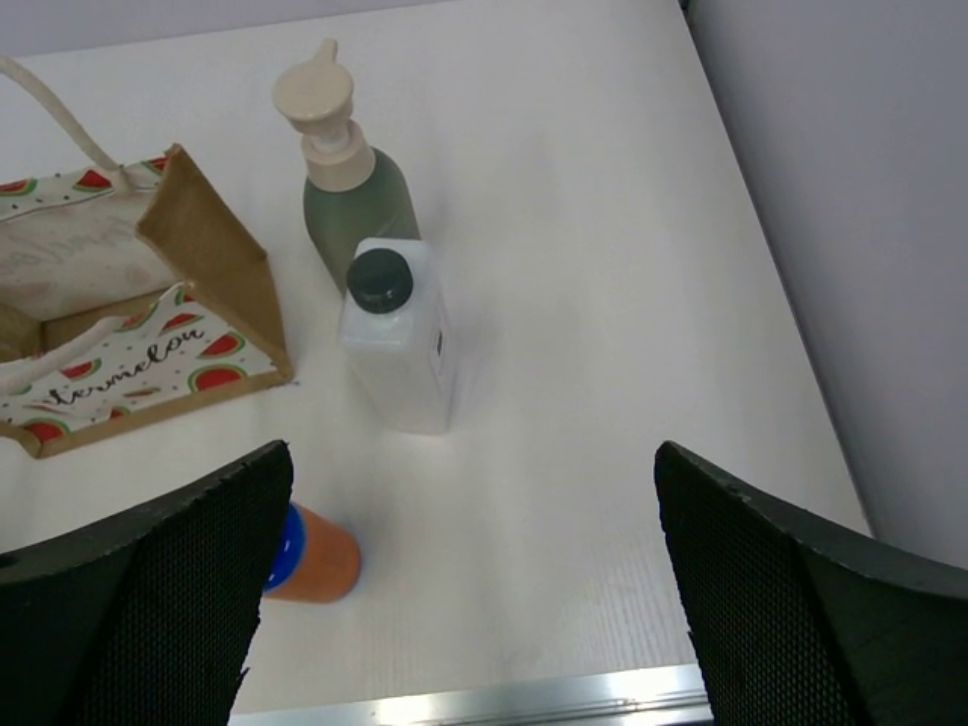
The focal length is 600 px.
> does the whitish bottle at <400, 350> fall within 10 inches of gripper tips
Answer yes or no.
Yes.
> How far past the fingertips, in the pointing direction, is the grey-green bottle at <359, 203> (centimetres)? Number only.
26.9
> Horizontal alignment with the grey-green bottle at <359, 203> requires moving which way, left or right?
left
